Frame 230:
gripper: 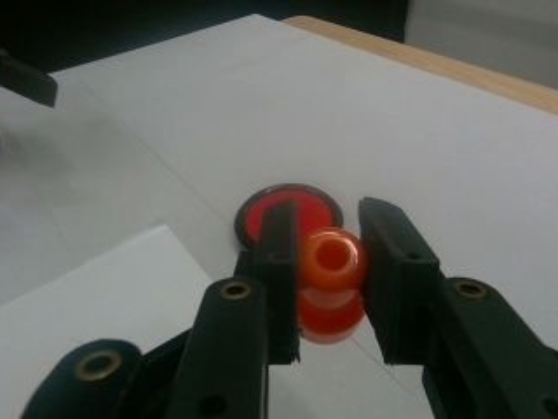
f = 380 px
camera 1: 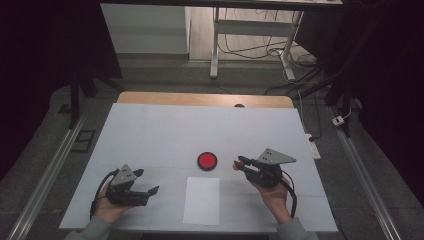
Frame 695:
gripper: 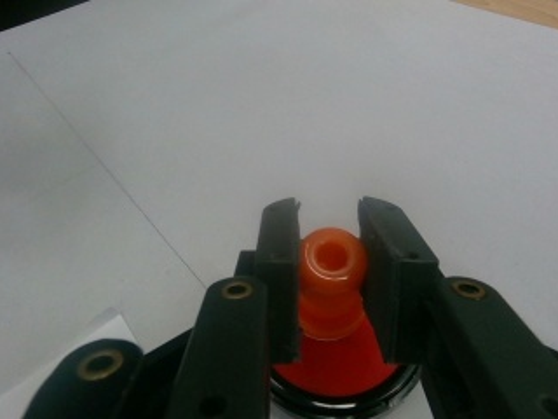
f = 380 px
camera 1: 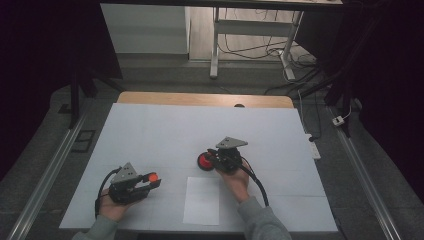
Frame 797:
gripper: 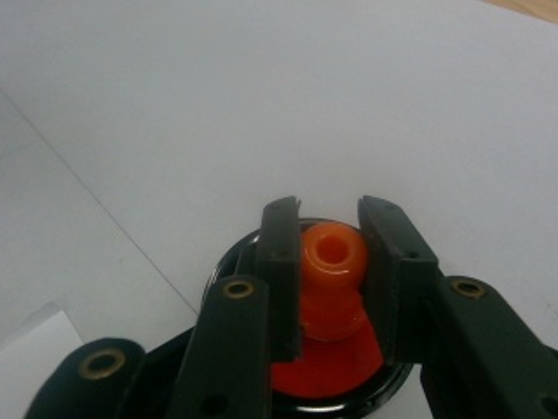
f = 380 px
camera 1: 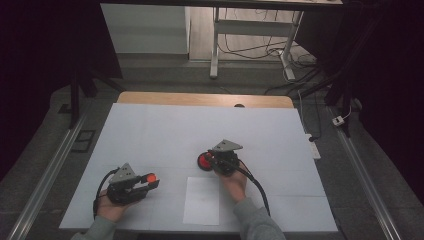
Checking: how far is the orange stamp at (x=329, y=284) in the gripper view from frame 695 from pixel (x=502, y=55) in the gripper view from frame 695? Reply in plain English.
243 mm or so.
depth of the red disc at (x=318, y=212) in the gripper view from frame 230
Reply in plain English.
Estimated at 245 mm.
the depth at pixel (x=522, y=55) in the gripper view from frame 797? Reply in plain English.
About 228 mm from the camera.
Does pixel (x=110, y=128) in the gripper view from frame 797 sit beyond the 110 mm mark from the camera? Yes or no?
yes
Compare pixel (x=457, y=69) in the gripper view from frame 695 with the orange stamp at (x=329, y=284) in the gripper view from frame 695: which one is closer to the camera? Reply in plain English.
The orange stamp at (x=329, y=284) in the gripper view from frame 695 is closest.
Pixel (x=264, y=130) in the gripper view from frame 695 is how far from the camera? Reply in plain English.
The camera is 224 mm from pixel (x=264, y=130) in the gripper view from frame 695.
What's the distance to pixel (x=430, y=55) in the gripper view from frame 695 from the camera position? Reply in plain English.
Its depth is about 257 mm.
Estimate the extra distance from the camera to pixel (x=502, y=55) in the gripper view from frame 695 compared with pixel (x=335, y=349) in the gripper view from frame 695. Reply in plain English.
Estimated 124 mm.
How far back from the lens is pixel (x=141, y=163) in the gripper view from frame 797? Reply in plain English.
It's roughly 181 mm from the lens.
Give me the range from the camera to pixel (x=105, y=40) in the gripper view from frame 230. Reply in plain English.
Approximately 571 mm.
